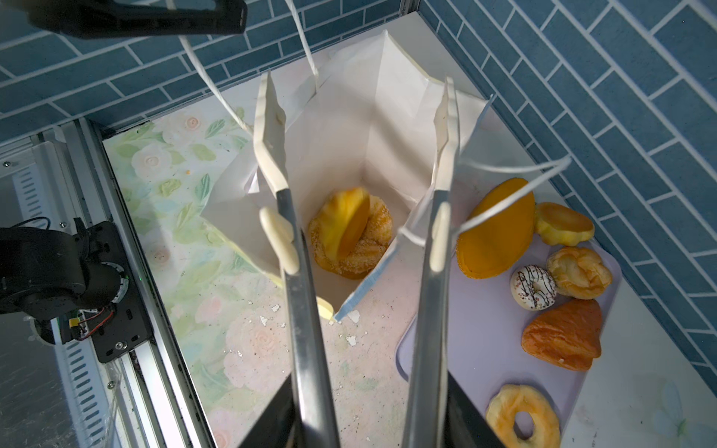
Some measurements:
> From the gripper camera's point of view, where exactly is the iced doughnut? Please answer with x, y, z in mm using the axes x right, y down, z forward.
(280, 81, 420)
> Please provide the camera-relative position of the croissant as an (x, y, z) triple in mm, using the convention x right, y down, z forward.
(304, 142, 388)
